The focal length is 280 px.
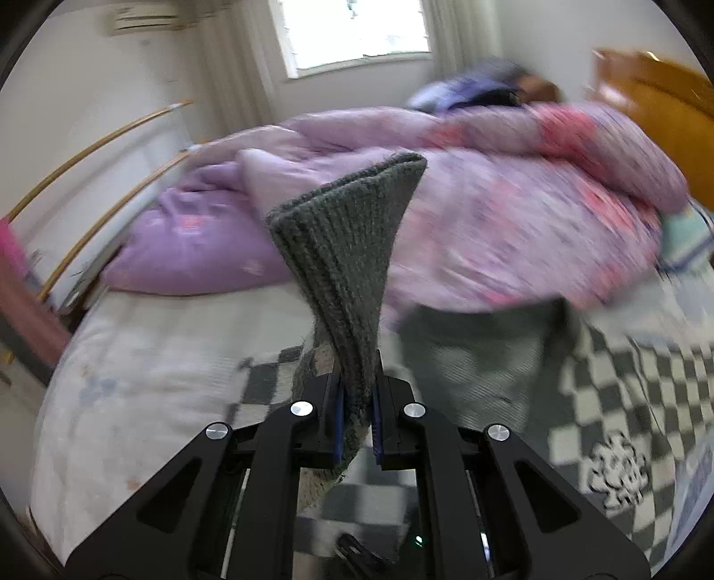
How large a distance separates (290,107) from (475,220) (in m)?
2.763

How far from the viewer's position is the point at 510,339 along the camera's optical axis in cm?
30.4

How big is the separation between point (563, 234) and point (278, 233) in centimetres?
39.6

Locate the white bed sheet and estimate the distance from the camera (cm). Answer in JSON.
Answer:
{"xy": [134, 379], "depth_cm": 39.3}

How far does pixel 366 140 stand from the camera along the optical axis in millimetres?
737

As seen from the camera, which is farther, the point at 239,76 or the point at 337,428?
the point at 239,76

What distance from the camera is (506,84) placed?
1211 mm

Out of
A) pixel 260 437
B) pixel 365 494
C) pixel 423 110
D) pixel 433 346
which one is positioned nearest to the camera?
pixel 260 437

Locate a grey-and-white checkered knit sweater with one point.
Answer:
(625, 393)

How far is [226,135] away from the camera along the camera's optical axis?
8.092 feet

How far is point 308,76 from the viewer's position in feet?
6.873

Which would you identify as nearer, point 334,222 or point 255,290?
point 334,222

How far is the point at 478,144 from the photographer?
1.533ft

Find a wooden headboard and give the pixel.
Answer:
(656, 112)

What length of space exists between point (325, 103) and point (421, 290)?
2698mm

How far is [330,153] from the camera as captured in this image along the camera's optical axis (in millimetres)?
879

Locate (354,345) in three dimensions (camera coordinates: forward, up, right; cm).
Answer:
(8.0, -1.7, -0.1)

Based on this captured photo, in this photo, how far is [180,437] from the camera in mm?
304

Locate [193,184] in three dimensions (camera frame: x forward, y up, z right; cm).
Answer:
(83.7, 38.2, -61.4)

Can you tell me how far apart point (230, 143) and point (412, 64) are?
215.8 centimetres
